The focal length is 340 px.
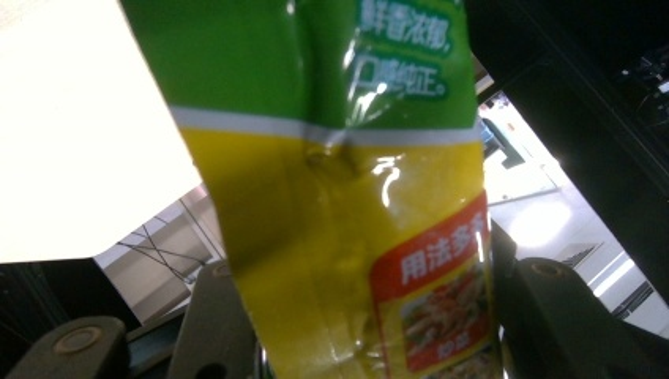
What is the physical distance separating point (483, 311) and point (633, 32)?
1905 mm

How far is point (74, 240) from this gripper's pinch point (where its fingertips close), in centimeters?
49.1

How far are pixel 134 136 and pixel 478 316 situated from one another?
37.9 centimetres

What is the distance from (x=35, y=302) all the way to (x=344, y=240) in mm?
1346

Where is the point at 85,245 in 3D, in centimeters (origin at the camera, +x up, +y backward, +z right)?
(-7.9, -48.0, -35.0)

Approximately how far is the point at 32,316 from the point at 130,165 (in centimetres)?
96.7

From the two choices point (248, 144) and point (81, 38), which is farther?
point (81, 38)

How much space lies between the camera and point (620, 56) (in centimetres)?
143.9

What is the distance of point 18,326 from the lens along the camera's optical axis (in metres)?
0.970

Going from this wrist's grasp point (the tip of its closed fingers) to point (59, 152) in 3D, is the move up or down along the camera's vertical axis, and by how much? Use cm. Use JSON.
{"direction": "up", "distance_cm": 4.0}

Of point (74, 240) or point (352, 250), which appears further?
point (74, 240)

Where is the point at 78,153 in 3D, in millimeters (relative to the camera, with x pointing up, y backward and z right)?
(33, -322, -242)

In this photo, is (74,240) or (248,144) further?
(74,240)

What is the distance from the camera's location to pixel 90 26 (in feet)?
0.753

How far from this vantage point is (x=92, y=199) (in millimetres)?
398

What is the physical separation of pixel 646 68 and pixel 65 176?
1980mm

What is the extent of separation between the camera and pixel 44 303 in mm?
1026

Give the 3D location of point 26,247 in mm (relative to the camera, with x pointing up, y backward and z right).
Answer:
(-66, -387, -350)

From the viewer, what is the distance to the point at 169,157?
43.0 cm

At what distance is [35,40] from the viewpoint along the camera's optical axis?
214 millimetres

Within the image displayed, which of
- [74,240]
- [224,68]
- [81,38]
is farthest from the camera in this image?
[74,240]

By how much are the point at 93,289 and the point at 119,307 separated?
0.102 meters

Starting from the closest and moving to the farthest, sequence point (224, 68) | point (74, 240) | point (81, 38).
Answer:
1. point (224, 68)
2. point (81, 38)
3. point (74, 240)

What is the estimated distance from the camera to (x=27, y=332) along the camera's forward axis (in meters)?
0.969

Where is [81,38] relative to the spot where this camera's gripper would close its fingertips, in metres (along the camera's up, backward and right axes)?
(0.109, -0.120, -0.181)

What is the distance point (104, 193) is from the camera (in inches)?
15.90

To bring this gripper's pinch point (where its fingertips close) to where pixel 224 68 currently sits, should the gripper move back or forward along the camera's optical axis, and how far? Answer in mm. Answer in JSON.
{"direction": "back", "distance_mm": 63}
